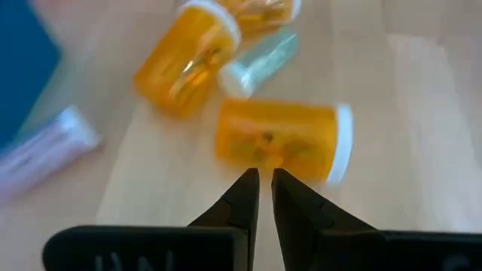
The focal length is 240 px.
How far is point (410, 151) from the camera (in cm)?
16.1
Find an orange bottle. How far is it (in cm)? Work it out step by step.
Pixel: (291, 136)
Opposite edges: (216, 138), (351, 145)
Apparent size = sqrt((351 - 216)^2 + (145 - 138)^2) = 135 px
Physical size ≈ 7.1 cm
Distance from the camera = focal length * physical size / apparent size = 240 * 7.1 / 135 = 12.6 cm
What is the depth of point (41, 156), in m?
0.131
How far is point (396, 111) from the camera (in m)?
0.174
